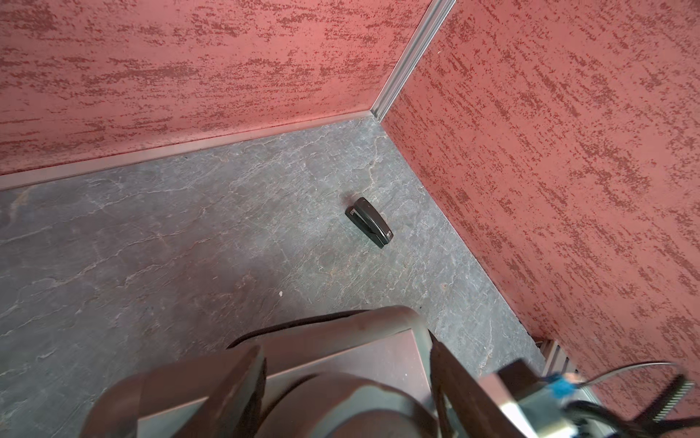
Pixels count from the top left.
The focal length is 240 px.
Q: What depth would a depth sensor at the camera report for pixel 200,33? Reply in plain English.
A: 32.2 cm from the camera.
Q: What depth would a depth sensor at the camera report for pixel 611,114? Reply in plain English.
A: 41.2 cm from the camera.
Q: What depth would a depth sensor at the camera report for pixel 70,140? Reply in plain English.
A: 34.0 cm from the camera.
